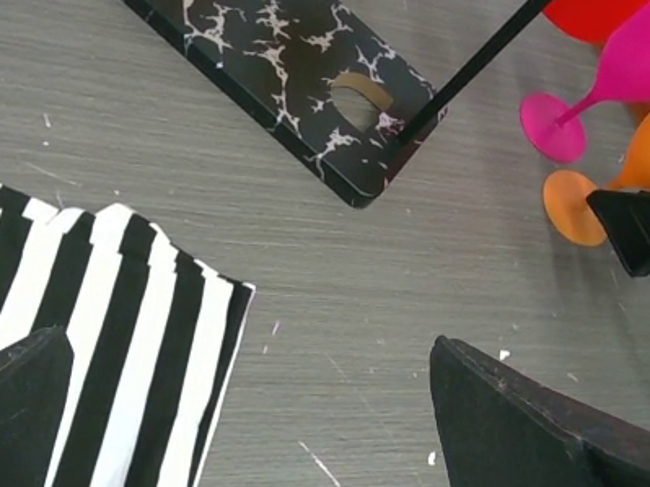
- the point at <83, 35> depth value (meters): 0.446
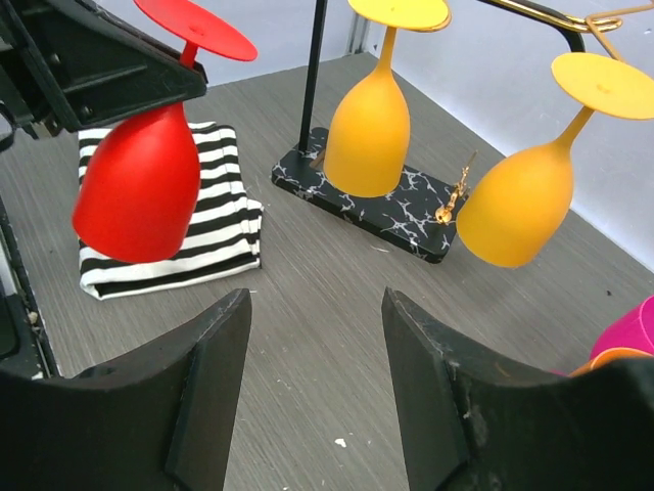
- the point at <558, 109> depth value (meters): 0.610
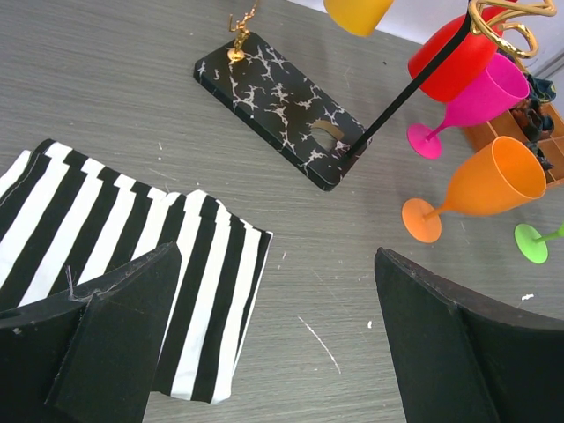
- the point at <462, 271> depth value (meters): 0.520
